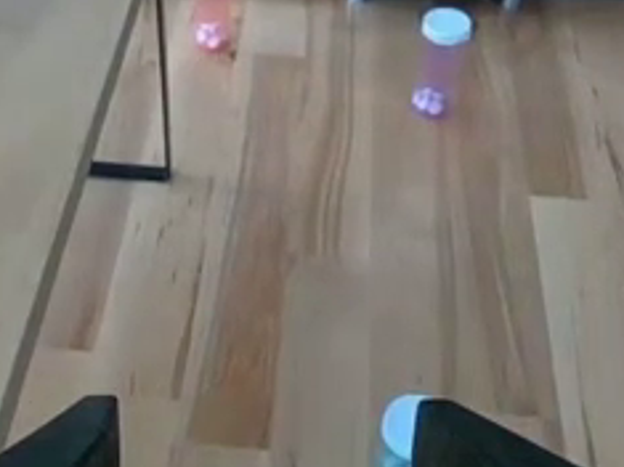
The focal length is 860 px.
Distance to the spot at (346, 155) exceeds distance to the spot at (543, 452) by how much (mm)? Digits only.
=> 428
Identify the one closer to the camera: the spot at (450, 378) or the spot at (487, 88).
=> spot at (450, 378)
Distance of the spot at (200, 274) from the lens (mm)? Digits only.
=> 451
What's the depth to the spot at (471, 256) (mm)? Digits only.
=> 472
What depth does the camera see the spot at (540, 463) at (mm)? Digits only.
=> 89
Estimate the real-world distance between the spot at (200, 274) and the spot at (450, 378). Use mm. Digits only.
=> 137
